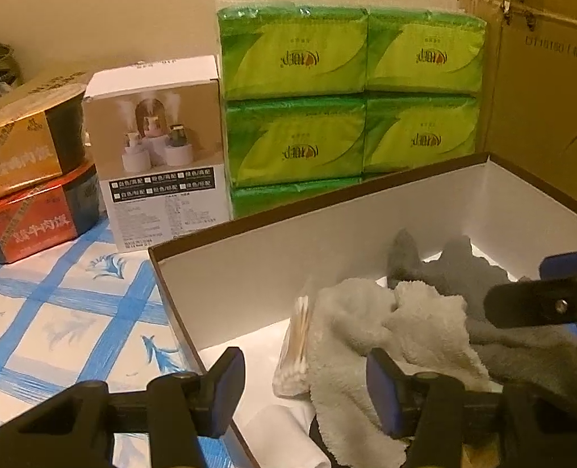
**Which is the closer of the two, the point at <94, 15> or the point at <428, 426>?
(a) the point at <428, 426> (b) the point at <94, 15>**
(a) the point at <428, 426>

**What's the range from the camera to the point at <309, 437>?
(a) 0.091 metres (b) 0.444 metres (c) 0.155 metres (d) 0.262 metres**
(d) 0.262 metres

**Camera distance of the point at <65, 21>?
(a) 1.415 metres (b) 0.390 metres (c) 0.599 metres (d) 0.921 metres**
(d) 0.921 metres

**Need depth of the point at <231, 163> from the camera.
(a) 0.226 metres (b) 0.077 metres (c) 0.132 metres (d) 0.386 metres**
(d) 0.386 metres

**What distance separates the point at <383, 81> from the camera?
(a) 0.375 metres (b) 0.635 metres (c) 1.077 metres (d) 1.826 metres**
(a) 0.375 metres

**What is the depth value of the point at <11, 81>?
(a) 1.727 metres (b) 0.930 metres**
(b) 0.930 metres

